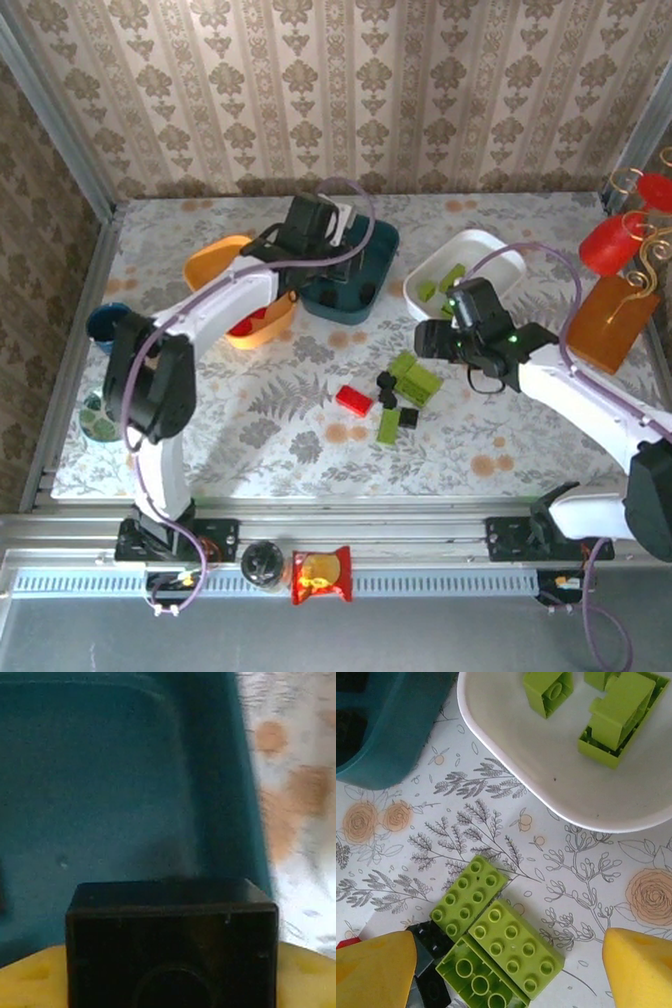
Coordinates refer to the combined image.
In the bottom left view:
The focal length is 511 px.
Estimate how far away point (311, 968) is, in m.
0.080
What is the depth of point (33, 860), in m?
0.251
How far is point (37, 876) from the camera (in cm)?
24.9
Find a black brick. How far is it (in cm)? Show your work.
Position in the image: (171, 956)
Endpoints: (68, 988), (276, 988)
Size in pixels = 276 − 68 = 208 px
True size ≈ 3.0 cm
Depth = focal length × true size ÷ size in pixels = 511 × 3.0 ÷ 208 = 7.4 cm
